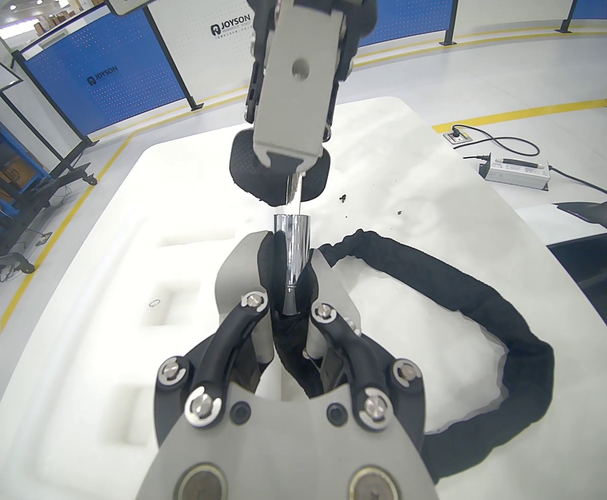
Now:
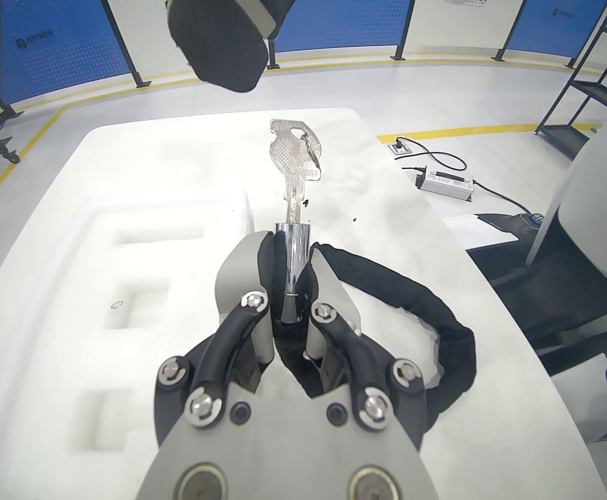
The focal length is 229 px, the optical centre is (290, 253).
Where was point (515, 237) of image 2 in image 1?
[604, 229]
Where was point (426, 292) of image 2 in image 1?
[491, 294]
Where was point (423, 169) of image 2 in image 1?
[487, 157]
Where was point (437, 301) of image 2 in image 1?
[507, 306]
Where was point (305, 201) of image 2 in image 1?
[342, 197]
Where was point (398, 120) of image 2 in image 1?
[454, 107]
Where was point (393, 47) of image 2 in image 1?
[442, 32]
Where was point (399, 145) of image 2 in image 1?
[456, 133]
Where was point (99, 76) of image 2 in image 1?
[159, 104]
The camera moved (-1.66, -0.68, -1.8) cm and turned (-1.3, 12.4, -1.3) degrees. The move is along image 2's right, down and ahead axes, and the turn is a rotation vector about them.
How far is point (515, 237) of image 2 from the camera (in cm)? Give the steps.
Match in image 1: (604, 229)
Lens distortion: too large to triangulate
Estimated depth ≈ 57.9 cm
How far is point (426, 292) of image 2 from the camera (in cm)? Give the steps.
Match in image 1: (491, 294)
Lens distortion: too large to triangulate
Estimated depth ≈ 21.6 cm
